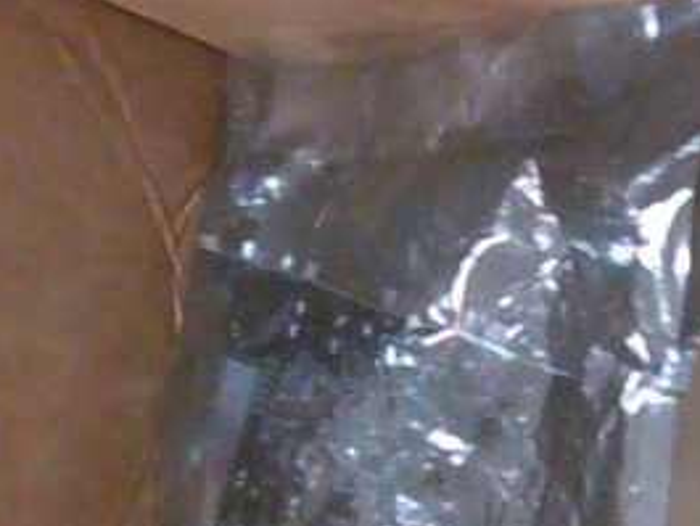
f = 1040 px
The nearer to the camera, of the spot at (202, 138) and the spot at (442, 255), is the spot at (442, 255).
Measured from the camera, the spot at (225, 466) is eleven inches away.
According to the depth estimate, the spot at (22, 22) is ten inches from the camera.
